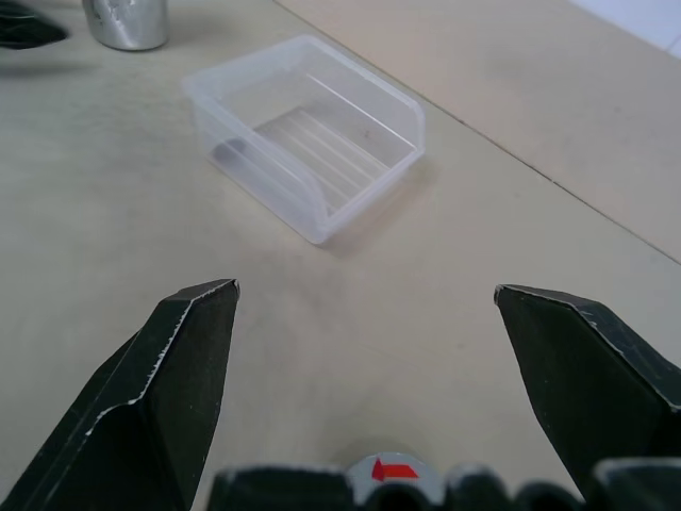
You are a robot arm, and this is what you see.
At what distance from the camera does the lid at pixel (385, 468) appear?
around 15.7 centimetres

What's the distance from my viewpoint to the point at (93, 263)?
around 19.2 centimetres

How far is the point at (202, 159) from me, looking through this camera?
around 25.0 centimetres

